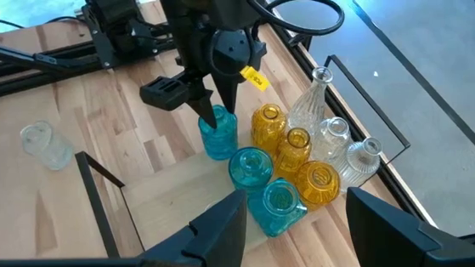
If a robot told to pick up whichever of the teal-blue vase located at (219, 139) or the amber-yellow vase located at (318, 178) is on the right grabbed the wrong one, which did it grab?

the teal-blue vase

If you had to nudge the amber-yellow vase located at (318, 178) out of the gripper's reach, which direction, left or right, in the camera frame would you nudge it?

right

